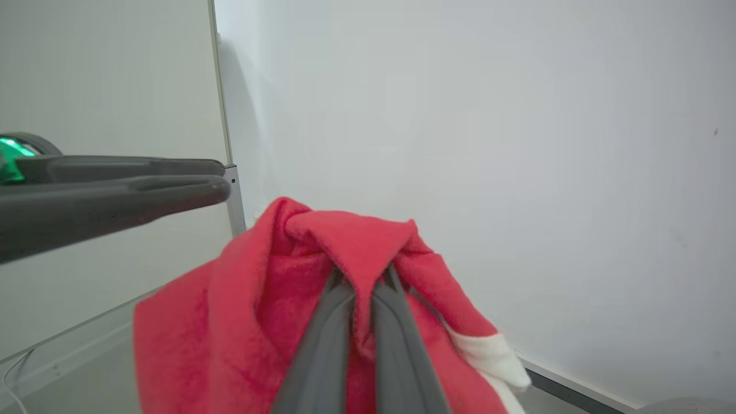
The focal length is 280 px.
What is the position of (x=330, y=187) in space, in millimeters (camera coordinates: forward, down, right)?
(877, -128, -111)

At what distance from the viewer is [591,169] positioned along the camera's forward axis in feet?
1.54

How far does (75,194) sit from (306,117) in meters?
0.84

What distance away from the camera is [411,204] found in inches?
28.20

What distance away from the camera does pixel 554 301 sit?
575 millimetres

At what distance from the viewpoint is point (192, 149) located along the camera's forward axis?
68.4cm

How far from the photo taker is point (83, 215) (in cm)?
8.1

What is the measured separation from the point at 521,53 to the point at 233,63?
82.8cm

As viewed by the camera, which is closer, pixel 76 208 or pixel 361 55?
pixel 76 208

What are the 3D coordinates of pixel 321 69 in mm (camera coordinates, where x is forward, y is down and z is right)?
(751, -427, -122)

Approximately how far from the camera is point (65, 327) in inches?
22.33

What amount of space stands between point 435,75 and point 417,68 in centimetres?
4.7

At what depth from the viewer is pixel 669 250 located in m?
0.43

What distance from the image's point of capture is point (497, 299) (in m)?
0.66

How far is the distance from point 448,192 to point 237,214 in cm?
62.6

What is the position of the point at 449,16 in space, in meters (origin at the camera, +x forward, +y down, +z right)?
(0.520, -0.402, 0.158)

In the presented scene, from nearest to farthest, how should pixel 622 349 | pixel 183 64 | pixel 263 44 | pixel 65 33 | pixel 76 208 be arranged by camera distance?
pixel 76 208
pixel 65 33
pixel 622 349
pixel 183 64
pixel 263 44

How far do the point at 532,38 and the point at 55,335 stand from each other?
108.9 centimetres

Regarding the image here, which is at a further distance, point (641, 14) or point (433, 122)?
point (433, 122)

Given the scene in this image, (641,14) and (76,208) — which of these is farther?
(641,14)

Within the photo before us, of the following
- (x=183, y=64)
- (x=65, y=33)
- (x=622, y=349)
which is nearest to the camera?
(x=65, y=33)

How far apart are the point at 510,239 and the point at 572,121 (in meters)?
0.24

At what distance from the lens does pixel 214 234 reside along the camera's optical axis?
0.83m
